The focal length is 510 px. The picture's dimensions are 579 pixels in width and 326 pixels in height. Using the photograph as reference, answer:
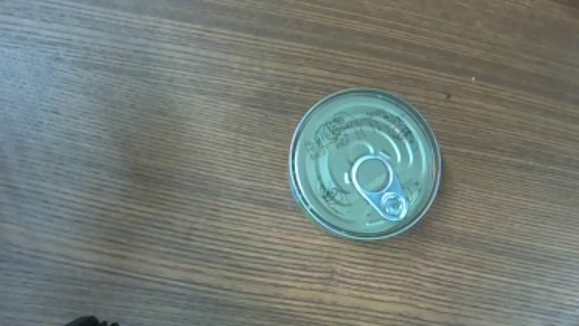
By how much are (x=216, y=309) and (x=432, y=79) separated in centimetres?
17.4

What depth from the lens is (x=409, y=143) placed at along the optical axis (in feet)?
0.811

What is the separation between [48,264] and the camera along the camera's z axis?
10.30 inches

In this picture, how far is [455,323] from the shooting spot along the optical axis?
264 mm

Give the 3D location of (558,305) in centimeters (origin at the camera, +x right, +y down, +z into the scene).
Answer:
(15.3, 8.2, 26.8)

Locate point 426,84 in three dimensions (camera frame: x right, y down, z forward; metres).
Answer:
(0.080, -0.046, 0.288)

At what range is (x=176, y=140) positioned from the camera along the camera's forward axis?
27.6 centimetres

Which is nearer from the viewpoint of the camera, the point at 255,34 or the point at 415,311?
the point at 415,311

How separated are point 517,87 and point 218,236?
0.195 meters

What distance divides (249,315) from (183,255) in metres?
0.045

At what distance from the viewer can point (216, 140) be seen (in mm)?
276

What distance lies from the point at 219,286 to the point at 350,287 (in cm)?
6.7

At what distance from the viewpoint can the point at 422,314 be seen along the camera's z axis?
264 mm

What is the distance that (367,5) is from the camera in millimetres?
295

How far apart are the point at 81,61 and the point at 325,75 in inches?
5.06

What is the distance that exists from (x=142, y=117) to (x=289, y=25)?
3.74 inches

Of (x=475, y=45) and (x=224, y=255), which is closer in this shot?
(x=224, y=255)

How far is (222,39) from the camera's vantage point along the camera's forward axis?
0.287 metres

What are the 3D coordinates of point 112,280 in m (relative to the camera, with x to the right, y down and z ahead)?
(-0.086, 0.058, 0.262)

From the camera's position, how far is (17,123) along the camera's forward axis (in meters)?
0.274
